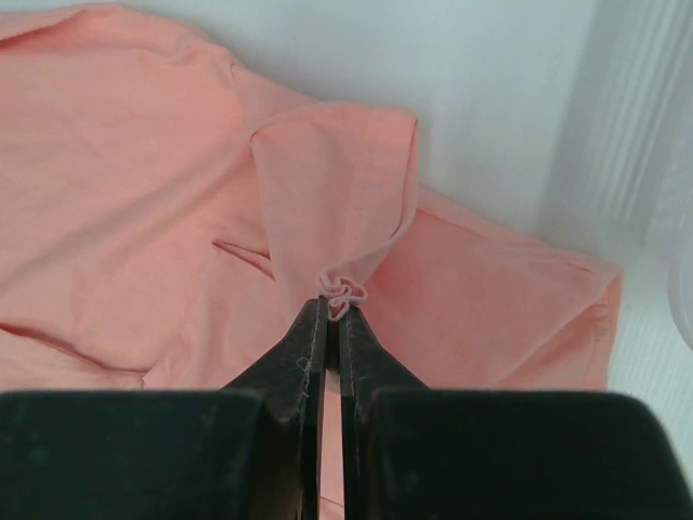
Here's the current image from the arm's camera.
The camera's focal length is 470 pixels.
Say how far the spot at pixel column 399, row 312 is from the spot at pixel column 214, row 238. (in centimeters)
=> 12.1 centimeters
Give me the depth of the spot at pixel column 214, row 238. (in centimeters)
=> 28.9 centimeters
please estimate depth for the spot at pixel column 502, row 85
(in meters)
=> 0.262 meters
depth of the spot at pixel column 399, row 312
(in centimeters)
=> 27.9 centimeters
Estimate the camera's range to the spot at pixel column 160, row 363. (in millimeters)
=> 298 millimeters
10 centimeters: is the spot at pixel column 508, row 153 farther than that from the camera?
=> yep
